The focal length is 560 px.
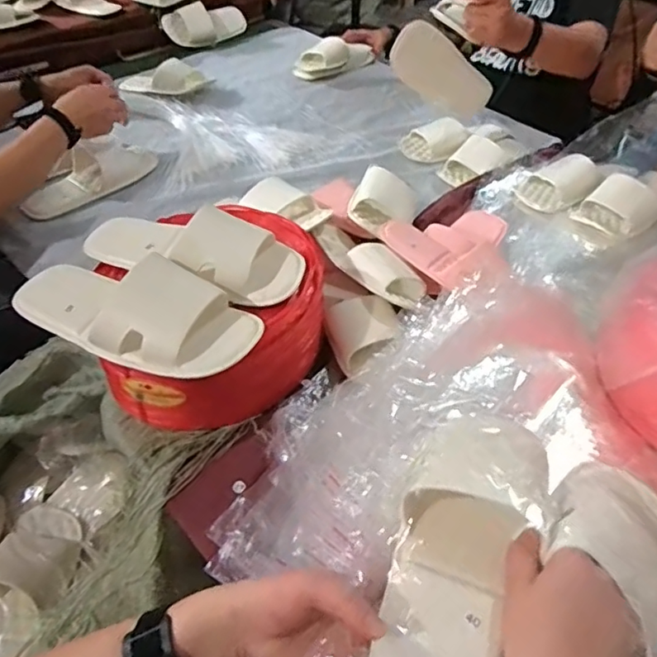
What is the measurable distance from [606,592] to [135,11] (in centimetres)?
163.8

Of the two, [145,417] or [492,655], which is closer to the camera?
[492,655]

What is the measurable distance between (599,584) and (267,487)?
0.301 m

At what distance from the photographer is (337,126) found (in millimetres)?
1276

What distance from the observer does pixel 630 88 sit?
1584 mm

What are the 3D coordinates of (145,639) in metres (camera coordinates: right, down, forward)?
(-0.129, 0.220, 0.396)

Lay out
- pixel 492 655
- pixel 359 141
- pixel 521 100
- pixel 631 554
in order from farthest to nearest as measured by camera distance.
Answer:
pixel 521 100 > pixel 359 141 > pixel 631 554 > pixel 492 655

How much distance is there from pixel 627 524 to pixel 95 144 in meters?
1.038

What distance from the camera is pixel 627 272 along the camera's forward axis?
69.4 cm

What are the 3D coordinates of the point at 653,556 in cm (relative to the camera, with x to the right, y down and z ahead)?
(26.4, 18.6, 46.3)

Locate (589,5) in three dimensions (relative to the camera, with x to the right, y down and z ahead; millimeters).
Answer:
(604, -748, 1322)

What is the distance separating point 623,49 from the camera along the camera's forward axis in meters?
1.581

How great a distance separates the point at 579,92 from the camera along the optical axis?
1.607 m

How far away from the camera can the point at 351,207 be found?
873mm

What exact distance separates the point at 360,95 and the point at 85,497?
1.083 metres

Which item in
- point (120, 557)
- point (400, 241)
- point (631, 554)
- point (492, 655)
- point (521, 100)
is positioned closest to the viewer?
point (492, 655)

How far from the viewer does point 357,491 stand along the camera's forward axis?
0.502m

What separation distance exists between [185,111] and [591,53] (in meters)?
0.884

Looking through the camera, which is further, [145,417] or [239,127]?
[239,127]

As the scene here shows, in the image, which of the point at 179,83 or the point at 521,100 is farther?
the point at 521,100

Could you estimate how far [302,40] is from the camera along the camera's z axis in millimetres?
1624

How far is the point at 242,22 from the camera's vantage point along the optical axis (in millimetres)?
1650

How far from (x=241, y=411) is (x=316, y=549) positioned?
8.80 inches
